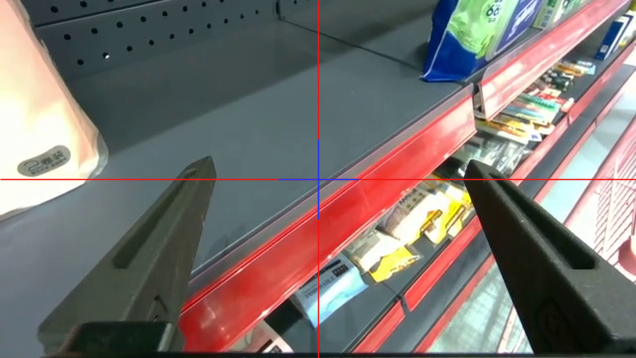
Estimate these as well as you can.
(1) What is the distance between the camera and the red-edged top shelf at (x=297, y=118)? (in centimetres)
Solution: ~28.2 cm
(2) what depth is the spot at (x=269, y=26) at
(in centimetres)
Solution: ~45.6 cm
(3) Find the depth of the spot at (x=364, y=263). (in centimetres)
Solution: ~61.7 cm
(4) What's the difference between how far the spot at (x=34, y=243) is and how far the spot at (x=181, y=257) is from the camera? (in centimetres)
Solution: ~10.2 cm
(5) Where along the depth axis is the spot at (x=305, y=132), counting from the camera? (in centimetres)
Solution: ~26.6 cm
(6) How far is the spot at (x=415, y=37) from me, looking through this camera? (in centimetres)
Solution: ~40.7 cm
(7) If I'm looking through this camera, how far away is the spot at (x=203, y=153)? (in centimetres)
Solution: ~25.4 cm
